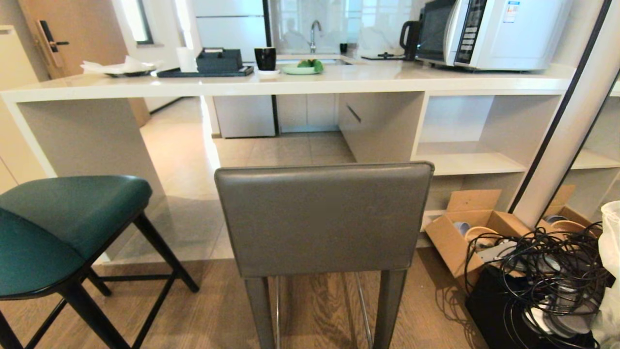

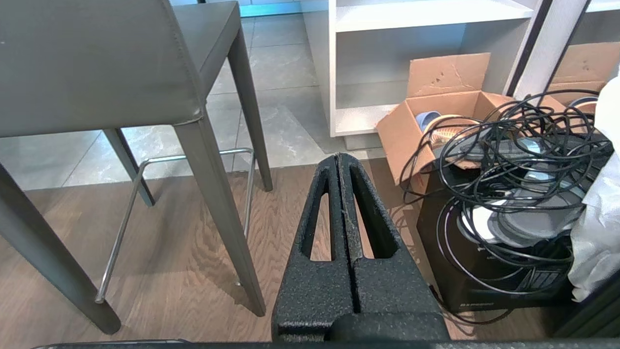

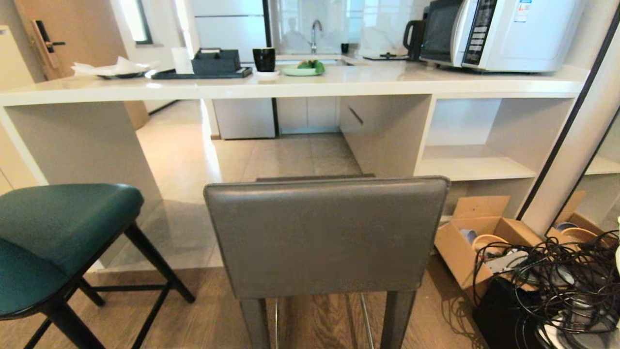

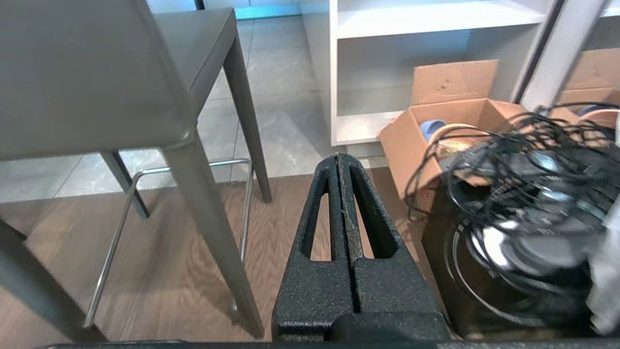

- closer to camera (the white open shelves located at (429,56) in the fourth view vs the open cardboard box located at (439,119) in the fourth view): the open cardboard box
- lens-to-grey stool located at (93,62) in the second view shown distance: 13.7 in
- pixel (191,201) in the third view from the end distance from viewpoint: 41.1 in
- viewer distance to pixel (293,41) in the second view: 79.7 in
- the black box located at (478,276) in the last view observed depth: 22.1 in
